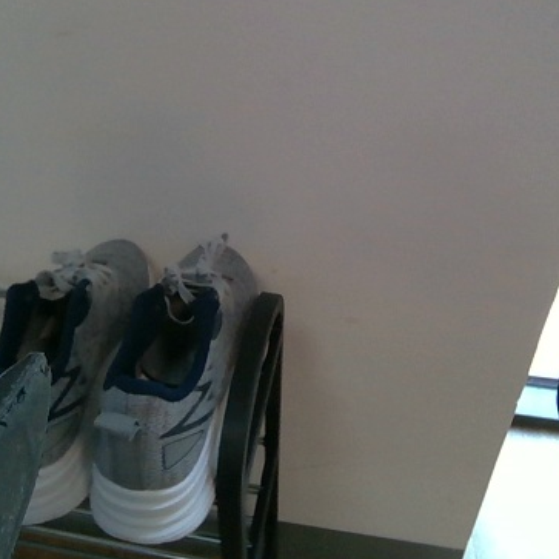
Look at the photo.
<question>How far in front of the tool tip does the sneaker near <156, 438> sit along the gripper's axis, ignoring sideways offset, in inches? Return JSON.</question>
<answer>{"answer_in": 7.0}</answer>
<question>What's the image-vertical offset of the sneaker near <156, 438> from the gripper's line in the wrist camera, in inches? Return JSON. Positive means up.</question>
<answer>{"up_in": -8.4}</answer>
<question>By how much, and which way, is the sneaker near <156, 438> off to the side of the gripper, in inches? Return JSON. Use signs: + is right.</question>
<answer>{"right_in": -2.6}</answer>
